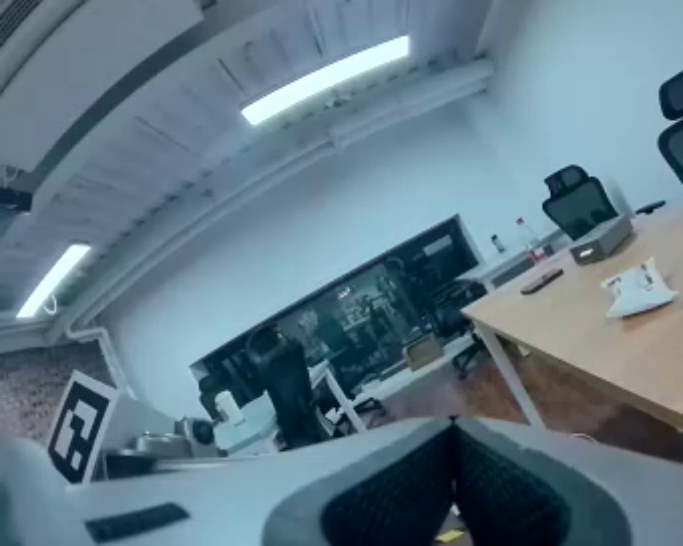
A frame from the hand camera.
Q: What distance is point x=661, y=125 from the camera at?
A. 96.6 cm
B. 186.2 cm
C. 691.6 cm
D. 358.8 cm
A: A. 96.6 cm
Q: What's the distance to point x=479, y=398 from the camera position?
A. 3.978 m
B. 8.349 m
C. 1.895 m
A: C. 1.895 m
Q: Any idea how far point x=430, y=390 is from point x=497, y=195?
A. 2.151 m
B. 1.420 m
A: A. 2.151 m
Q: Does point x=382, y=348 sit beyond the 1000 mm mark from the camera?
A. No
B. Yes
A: B. Yes
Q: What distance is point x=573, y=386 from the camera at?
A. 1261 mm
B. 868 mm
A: A. 1261 mm
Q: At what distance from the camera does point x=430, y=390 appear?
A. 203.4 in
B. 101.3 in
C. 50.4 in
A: B. 101.3 in
